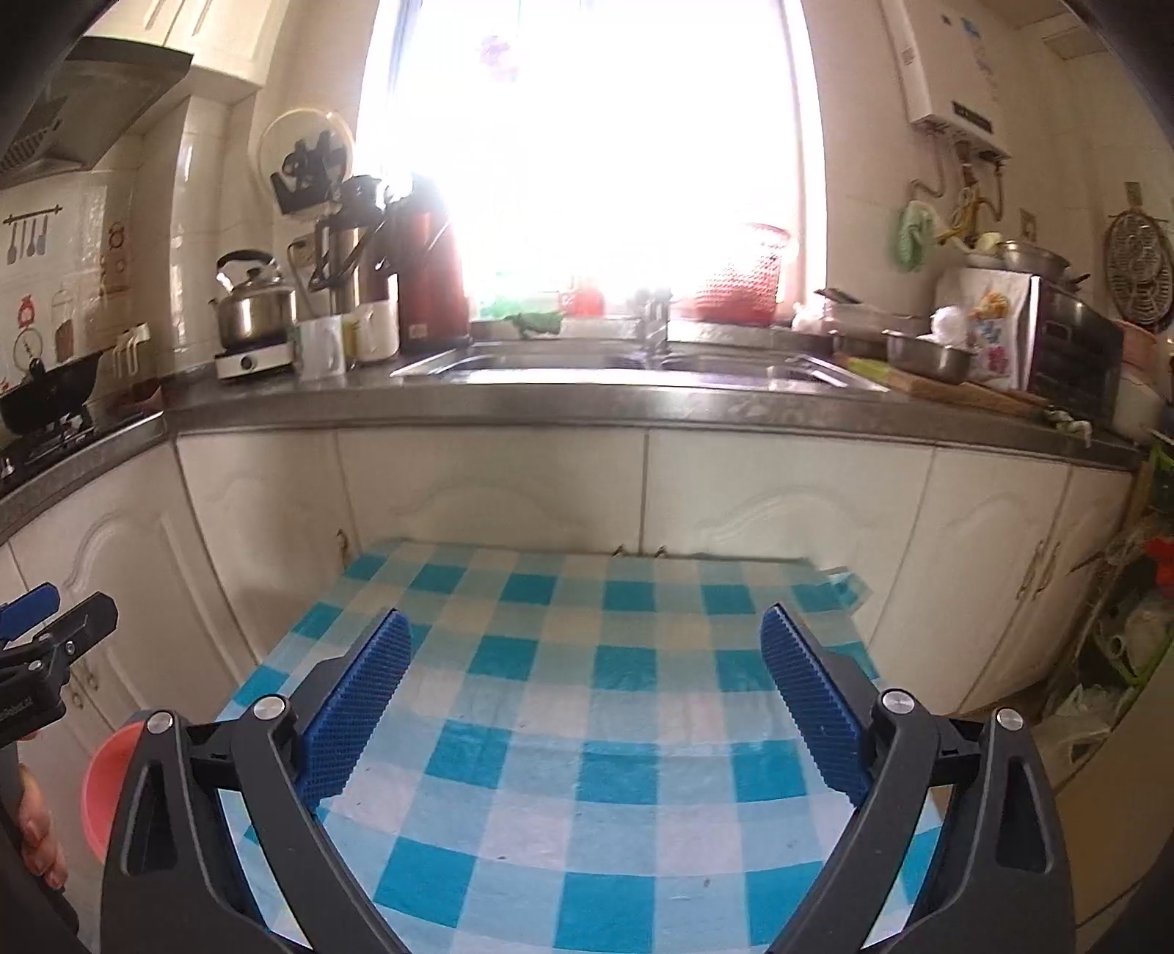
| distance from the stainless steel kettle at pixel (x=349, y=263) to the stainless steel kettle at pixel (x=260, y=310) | 9 inches |
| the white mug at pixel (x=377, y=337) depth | 27 inches |
